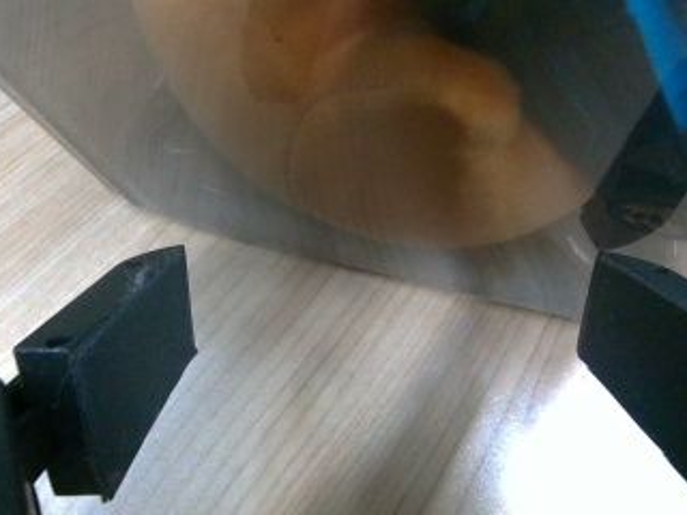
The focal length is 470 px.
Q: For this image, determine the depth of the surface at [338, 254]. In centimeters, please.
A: about 14.7 centimeters
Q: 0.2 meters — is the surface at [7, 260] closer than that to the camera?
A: yep
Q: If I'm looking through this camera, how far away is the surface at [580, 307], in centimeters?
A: about 13.5 centimeters
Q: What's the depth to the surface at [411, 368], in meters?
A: about 0.138 meters
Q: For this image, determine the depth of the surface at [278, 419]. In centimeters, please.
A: about 13.2 centimeters
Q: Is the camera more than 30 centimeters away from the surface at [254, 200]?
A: nope
